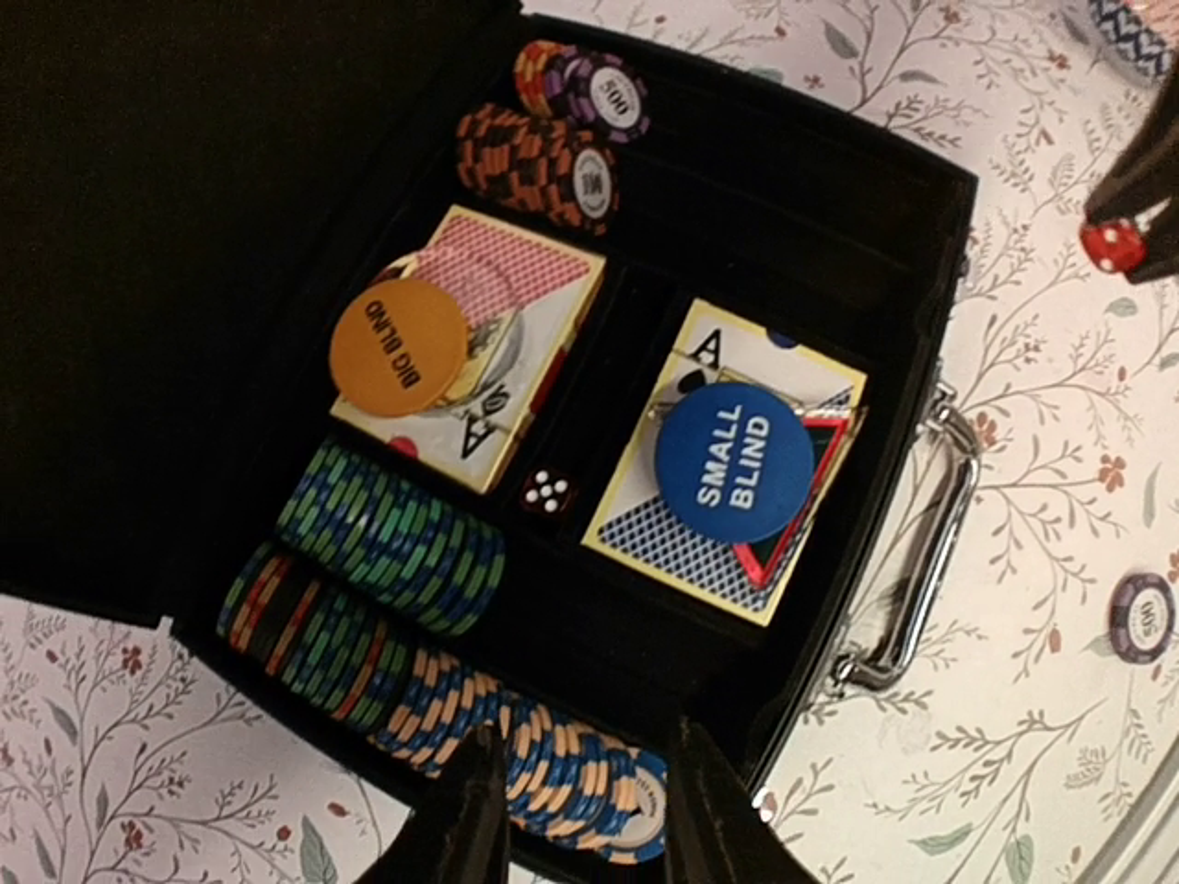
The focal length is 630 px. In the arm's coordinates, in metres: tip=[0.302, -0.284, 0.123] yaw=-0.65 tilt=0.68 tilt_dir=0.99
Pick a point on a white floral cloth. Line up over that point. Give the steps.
White floral cloth: pixel (997, 768)
Going straight down, the gripper lands at: (605, 667)
Gap right in the image ≈ 0.154 m
Gap up in the image ≈ -0.057 m
Image right, in the arm's axes = (cos(yaw), sin(yaw)) = (cos(-0.65), sin(-0.65)) = (0.796, -0.605)
Image up, in the arm's axes = (-sin(yaw), cos(yaw)) = (0.605, 0.796)
Move = gap right × image right + gap up × image up = 0.154 × (0.796, -0.605) + (-0.057) × (0.605, 0.796) = (0.088, -0.139) m
New position = tip + move = (0.302, -0.284) + (0.088, -0.139) = (0.390, -0.423) m
Length of the move = √(0.088² + (-0.139)²) = 0.165 m
Lined up before the move (within 0.02 m)? 0.165 ≥ 0.02, so no
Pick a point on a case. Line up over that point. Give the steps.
Case: pixel (240, 161)
Going straight down, the gripper lands at: (605, 667)
Gap right in the image ≈ -0.116 m
Gap up in the image ≈ 0.156 m
Image right, in the arm's axes = (cos(yaw), sin(yaw)) = (cos(-0.65), sin(-0.65)) = (0.796, -0.605)
Image up, in the arm's axes = (-sin(yaw), cos(yaw)) = (0.605, 0.796)
Move = gap right × image right + gap up × image up = -0.116 × (0.796, -0.605) + 0.156 × (0.605, 0.796) = (0.002, 0.194) m
New position = tip + move = (0.302, -0.284) + (0.002, 0.194) = (0.304, -0.090) m
Length of the move = √(0.002² + 0.194²) = 0.194 m
Lined up before the move (within 0.02 m)? 0.194 ≥ 0.02, so no
